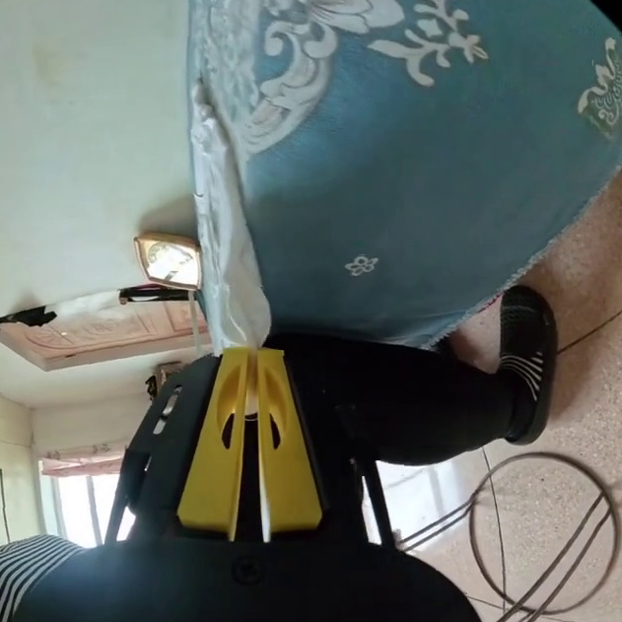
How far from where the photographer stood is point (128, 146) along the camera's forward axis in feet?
3.260

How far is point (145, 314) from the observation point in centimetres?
225.2

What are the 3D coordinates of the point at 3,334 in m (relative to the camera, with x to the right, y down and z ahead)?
(-2.668, 0.075, 1.402)

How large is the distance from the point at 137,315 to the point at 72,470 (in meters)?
2.789

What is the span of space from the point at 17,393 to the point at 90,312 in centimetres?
211.8

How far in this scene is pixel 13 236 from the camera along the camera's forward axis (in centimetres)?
93.3

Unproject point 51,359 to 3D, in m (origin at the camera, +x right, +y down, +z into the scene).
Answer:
(-2.873, 0.436, 2.129)

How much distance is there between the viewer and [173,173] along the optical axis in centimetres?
124.2

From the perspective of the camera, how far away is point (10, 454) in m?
1.795

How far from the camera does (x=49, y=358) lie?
2.100 m

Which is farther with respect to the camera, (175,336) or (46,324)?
(175,336)

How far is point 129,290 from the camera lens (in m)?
1.828

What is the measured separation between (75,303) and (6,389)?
2166 millimetres

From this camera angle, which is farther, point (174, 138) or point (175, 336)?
point (175, 336)

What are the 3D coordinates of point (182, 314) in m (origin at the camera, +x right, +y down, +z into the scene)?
(-1.260, 0.013, 2.526)

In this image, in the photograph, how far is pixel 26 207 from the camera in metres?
0.882

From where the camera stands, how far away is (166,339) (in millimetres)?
2774

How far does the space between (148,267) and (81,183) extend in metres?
0.749

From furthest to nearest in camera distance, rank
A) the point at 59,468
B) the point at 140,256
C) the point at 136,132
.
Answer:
the point at 59,468, the point at 140,256, the point at 136,132

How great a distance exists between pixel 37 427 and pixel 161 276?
362.7 centimetres

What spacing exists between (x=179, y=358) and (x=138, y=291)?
1400mm

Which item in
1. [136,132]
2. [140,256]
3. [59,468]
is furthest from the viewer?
[59,468]

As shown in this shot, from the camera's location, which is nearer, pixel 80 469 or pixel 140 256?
pixel 140 256
